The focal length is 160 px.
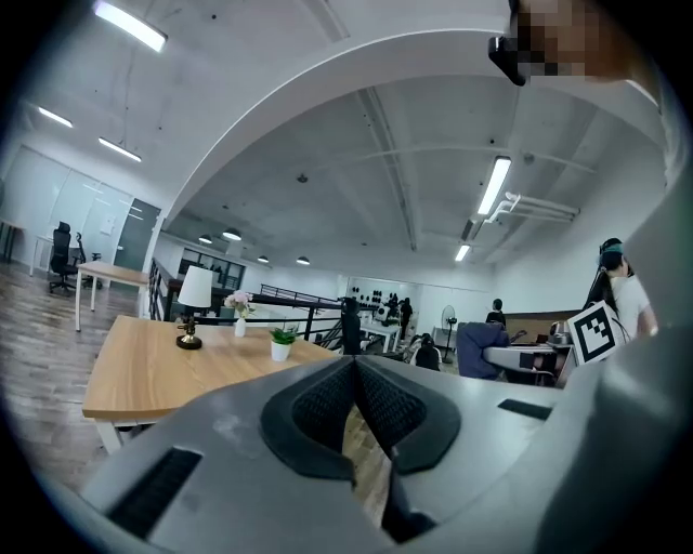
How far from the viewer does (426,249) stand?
5.544m

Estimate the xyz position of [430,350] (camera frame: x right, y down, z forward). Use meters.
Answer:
(1.129, 1.020, 2.038)

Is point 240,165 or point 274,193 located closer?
point 240,165

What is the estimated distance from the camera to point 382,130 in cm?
176.3

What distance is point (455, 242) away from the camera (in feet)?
14.506

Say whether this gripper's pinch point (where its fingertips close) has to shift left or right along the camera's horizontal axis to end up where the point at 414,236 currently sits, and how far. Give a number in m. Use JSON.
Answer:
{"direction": "right", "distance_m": 1.906}

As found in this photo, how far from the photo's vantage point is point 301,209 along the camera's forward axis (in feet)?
14.230

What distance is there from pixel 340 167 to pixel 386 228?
2441mm

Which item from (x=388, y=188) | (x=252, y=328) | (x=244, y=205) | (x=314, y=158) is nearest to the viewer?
(x=252, y=328)

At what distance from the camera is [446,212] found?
3.327 meters

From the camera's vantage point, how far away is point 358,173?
2815 millimetres

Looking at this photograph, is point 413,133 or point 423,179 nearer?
point 413,133

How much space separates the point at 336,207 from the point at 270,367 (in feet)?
13.256

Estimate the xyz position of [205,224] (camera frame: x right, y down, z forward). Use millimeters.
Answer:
(-5612, -2051, 5024)

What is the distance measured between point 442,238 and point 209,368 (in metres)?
5.429

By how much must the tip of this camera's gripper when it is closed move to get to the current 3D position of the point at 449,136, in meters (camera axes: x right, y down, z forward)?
(1.361, -1.966, 1.502)

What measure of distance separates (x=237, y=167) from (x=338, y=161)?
229.1cm

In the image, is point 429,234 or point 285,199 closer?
point 285,199

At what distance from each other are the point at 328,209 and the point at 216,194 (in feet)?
11.200

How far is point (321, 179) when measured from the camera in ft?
10.145

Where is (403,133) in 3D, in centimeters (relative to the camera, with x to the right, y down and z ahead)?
(74.0, -196.8, 176.1)

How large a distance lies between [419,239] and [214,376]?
5.431 metres

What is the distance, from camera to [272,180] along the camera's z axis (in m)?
3.228

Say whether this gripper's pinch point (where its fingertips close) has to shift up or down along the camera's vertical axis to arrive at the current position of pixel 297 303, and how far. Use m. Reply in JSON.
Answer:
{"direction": "down", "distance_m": 0.247}

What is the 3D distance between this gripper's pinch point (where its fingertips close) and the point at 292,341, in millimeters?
801

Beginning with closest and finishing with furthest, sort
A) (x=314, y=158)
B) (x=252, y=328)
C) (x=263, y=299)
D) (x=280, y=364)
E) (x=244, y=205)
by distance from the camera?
(x=280, y=364) → (x=252, y=328) → (x=263, y=299) → (x=314, y=158) → (x=244, y=205)

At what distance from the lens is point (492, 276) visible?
4.625 metres
